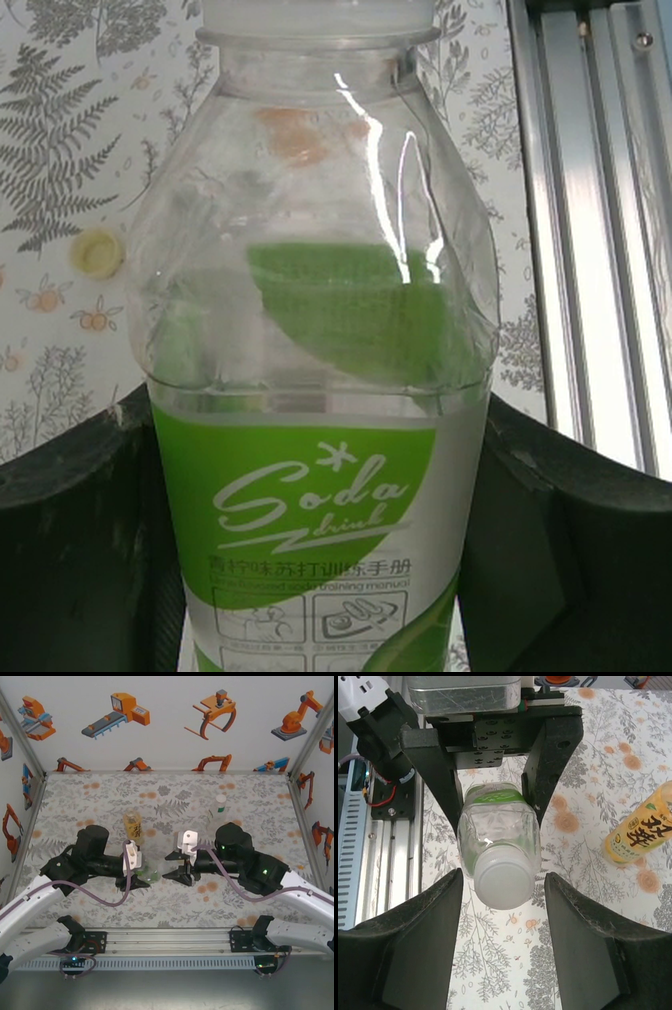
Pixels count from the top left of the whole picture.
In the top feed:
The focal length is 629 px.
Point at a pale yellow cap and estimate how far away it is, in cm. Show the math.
Position in the image: (97, 252)
Opposite edges: (69, 254), (124, 254)
Size in pixels = 124 - 69 = 55 px
True size ≈ 3.5 cm
Distance from the camera = focal length * true size / size in pixels = 629 * 3.5 / 55 = 40.0 cm
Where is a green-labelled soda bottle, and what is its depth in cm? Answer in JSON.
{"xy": [317, 386], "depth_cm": 8.2}
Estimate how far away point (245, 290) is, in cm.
7.9
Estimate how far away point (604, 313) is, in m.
0.345
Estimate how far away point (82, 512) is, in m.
0.071
